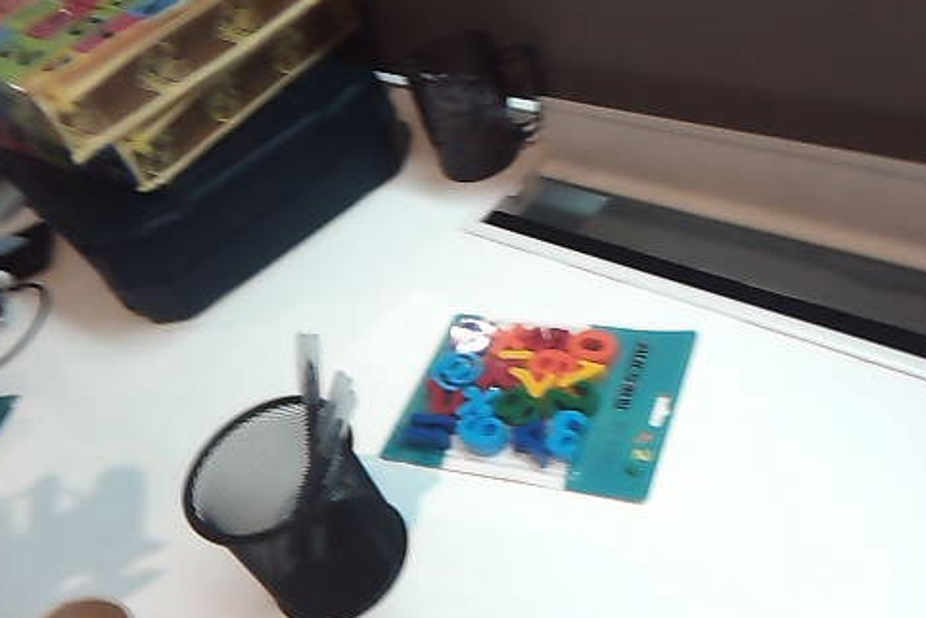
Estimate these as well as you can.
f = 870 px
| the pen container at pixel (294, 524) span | 5 inches |
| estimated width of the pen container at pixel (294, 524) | 3 inches |
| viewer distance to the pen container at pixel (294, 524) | 16 inches |
